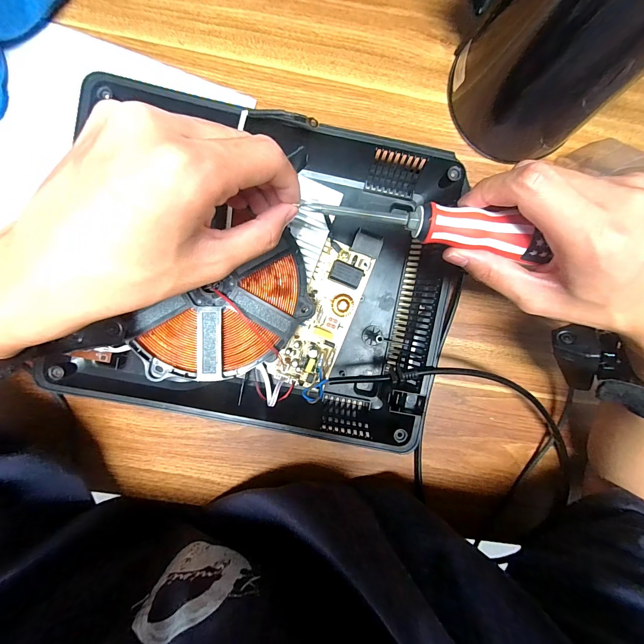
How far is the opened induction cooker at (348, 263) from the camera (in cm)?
29.5
